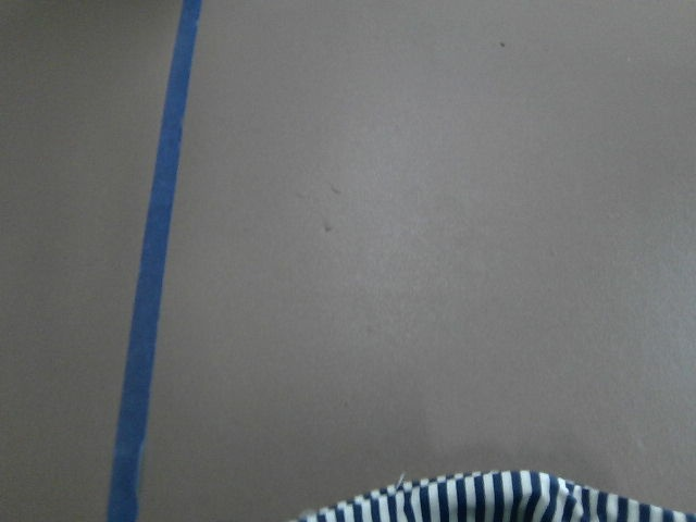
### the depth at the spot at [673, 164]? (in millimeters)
Estimated at 293 millimeters.

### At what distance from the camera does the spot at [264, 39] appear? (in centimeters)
It's about 27.9 centimeters away.

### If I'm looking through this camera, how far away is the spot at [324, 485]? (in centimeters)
Approximately 18.3 centimeters.

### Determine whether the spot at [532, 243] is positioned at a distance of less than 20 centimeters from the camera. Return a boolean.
False

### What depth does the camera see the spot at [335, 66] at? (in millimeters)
That's 279 millimeters.

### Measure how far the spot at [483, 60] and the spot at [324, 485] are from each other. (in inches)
10.0 inches or so.

